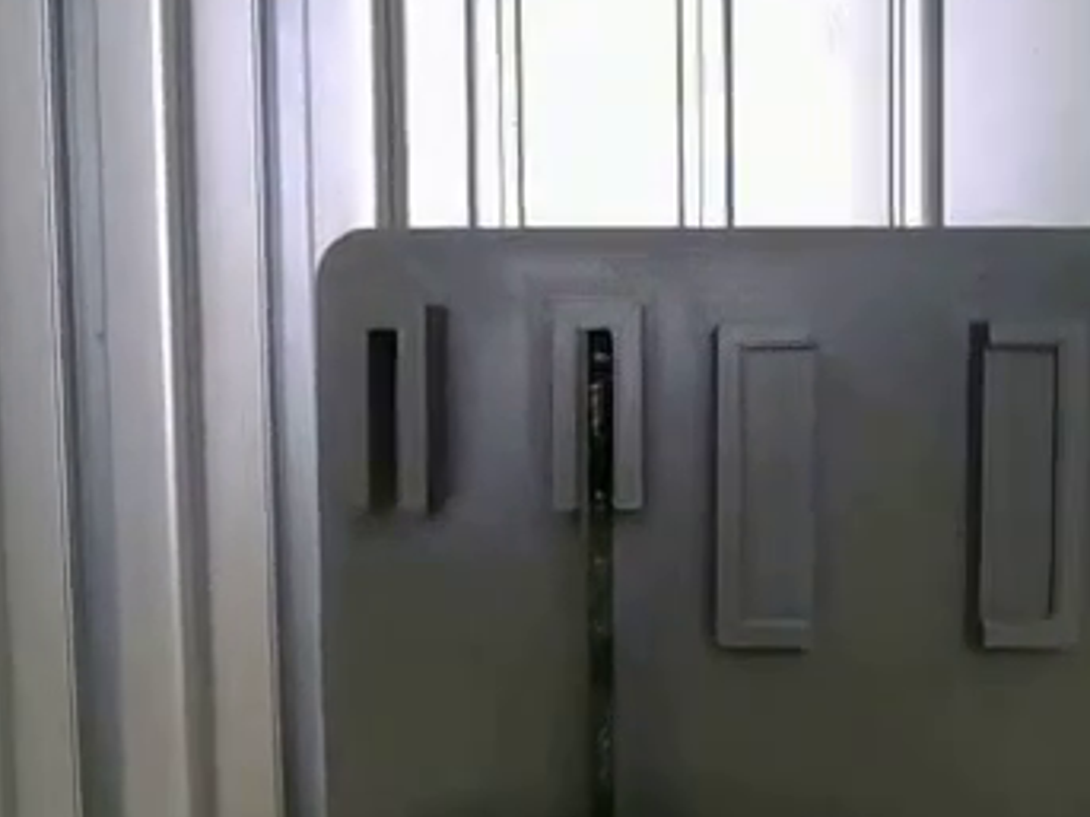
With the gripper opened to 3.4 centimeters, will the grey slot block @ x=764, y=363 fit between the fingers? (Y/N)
Y
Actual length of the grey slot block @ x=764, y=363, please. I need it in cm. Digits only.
5.6
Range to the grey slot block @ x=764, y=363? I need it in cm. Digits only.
22.2
